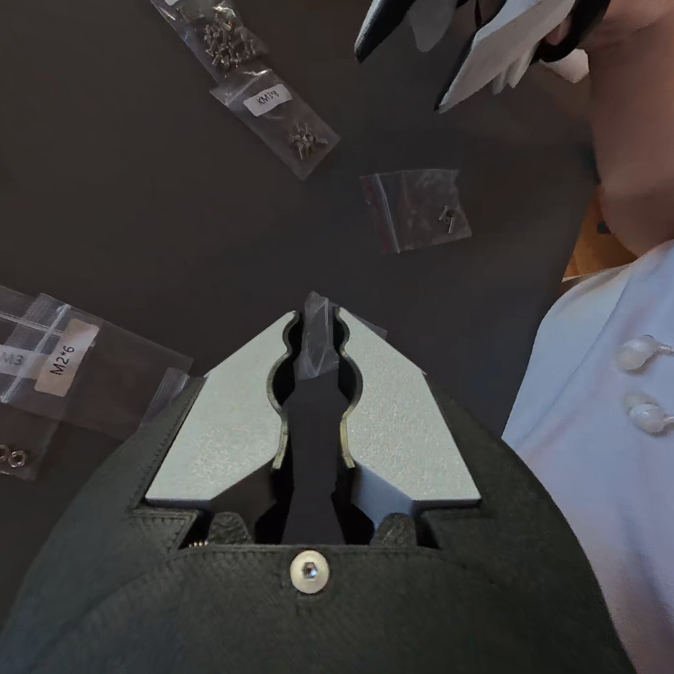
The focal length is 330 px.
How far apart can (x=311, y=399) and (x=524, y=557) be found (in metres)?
0.119

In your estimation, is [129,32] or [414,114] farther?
[414,114]

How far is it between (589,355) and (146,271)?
9.59 inches

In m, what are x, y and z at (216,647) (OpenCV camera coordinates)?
(-0.016, 0.041, 0.042)

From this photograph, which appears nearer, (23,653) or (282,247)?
(23,653)

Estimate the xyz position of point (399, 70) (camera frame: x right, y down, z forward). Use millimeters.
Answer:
(41, -180, 229)

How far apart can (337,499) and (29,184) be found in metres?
0.193

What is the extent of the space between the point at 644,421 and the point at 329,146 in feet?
0.717

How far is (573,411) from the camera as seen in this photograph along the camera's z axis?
0.194 m

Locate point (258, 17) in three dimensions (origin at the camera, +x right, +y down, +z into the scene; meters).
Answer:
(-0.045, -0.181, 0.188)

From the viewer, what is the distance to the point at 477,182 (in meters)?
0.245

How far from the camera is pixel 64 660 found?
0.129 ft

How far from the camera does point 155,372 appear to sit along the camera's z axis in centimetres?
13.7

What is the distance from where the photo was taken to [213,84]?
0.556 ft

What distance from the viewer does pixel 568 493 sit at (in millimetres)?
179

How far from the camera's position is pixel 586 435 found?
0.607 feet

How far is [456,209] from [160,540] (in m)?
0.242

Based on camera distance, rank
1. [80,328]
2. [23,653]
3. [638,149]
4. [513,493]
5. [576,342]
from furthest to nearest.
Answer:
1. [638,149]
2. [576,342]
3. [80,328]
4. [513,493]
5. [23,653]

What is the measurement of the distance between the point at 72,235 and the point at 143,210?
3.0 centimetres

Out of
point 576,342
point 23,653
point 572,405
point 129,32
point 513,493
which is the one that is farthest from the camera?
point 576,342

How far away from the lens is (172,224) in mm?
150

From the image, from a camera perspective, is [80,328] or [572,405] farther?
[572,405]

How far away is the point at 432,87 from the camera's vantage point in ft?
0.788
